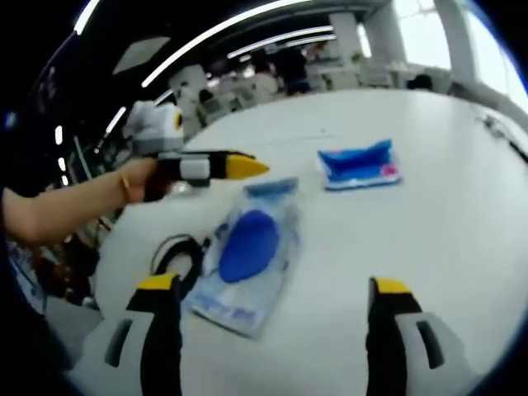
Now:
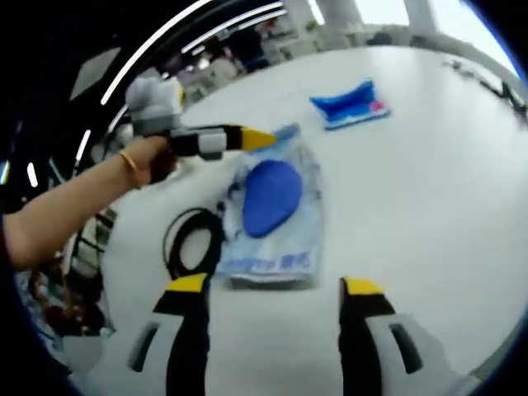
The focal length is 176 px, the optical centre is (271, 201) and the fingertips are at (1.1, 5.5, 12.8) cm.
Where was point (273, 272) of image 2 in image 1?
[226, 317]
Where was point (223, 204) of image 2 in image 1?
[210, 241]
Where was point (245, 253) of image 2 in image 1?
[211, 292]
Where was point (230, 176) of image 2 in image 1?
[223, 215]
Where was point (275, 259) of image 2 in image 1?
[231, 307]
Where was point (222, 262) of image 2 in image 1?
[192, 291]
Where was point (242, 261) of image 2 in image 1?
[206, 298]
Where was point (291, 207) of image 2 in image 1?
[260, 266]
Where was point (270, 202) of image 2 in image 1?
[245, 254]
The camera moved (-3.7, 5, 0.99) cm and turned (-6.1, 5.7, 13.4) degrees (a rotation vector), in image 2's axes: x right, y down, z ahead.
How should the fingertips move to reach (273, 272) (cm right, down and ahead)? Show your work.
Same point in image 1: (226, 317)
Lens distortion: too large to triangulate
Depth ≈ 14.2 cm
Right of the camera ≈ 0.2 cm
Down from the camera ≈ 6.1 cm
From the fingertips = (right, down, depth) - fingertips = (0.2, 6.1, 14.2) - (1.1, 5.5, 12.8) = (-0.9, 0.6, 1.4) cm
Between the fingers? maybe
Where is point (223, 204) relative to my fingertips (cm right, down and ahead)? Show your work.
Same point in image 1: (210, 241)
Lens distortion: too large to triangulate
Depth ≈ 22.8 cm
Right of the camera ≈ -6.4 cm
Down from the camera ≈ 0.4 cm
From the fingertips = (right, down, depth) - fingertips = (-6.4, 0.4, 22.8) - (1.1, 5.5, 12.8) = (-7.5, -5.1, 10.0) cm
Between the fingers? no
